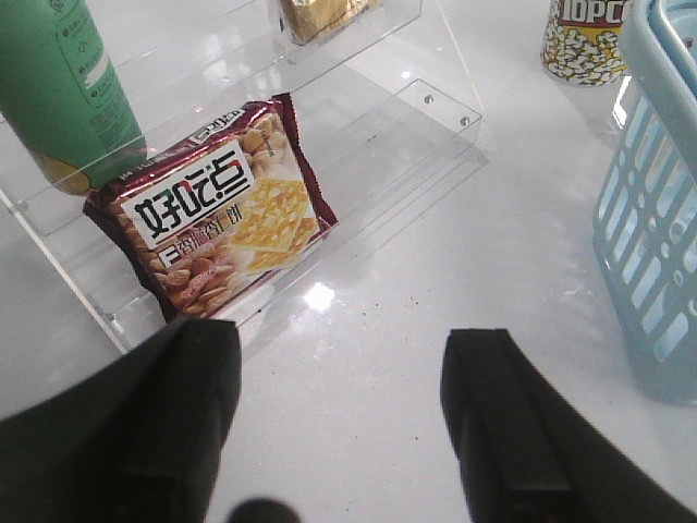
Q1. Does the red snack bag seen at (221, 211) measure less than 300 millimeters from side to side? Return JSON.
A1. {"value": true}

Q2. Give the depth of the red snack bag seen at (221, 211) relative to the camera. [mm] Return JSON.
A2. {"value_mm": 347}

